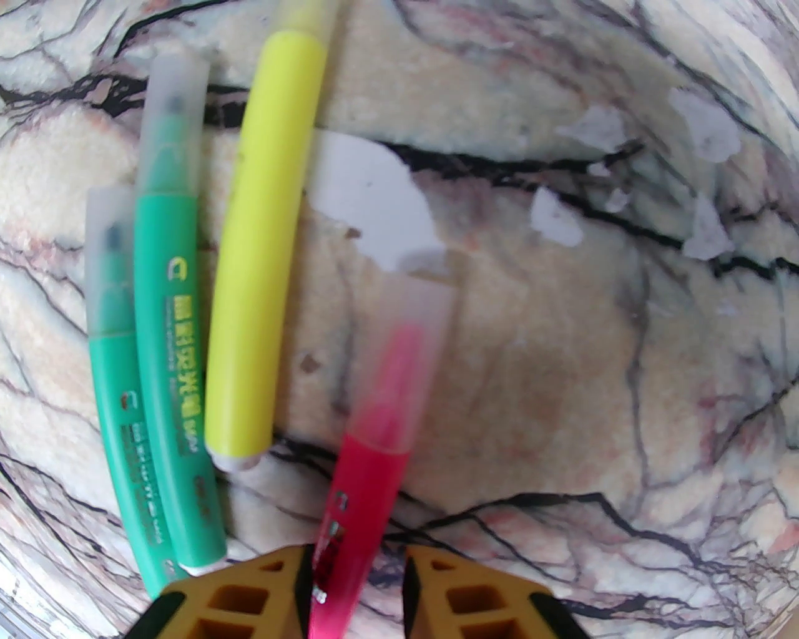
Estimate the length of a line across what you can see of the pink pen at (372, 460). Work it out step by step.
Actual size ≈ 1.4 cm
Edges: (340, 452), (404, 468)
Size in pixels = √((404 − 340)² + (468 − 452)²) = 66 px
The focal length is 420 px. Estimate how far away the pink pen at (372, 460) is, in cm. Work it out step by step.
Depth = focal length × actual size / size in pixels = 420 × 1.4 / 66 = 8.9 cm
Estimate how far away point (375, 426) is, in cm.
8.0
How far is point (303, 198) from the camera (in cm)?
9.1
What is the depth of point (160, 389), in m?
0.08
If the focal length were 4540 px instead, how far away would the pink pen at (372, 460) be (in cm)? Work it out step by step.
Depth = focal length × actual size / size in pixels = 4540 × 1.4 / 66 = 96.3 cm
